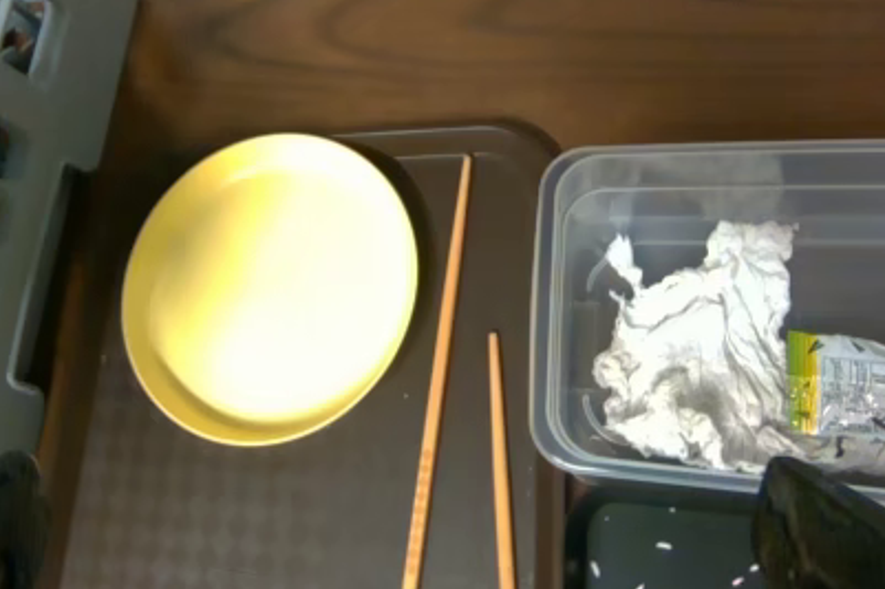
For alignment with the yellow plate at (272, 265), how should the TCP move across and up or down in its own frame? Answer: 0.074 m left / 0.116 m down.
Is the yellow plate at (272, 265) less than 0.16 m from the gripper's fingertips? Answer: Nope.
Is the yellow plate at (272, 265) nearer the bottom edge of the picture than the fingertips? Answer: Nope.
